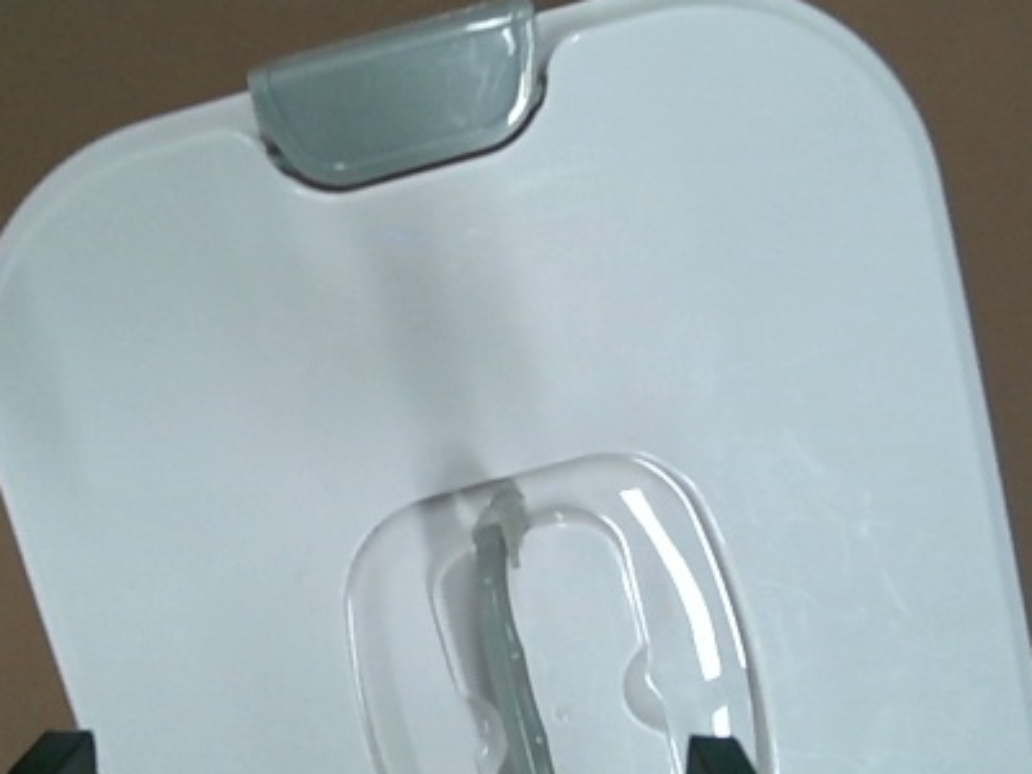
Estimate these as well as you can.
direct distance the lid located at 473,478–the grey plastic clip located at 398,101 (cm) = 8.7
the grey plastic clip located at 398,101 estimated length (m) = 0.061
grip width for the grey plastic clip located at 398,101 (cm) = 2.9
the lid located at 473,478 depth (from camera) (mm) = 237
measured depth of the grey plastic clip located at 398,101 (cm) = 21.8
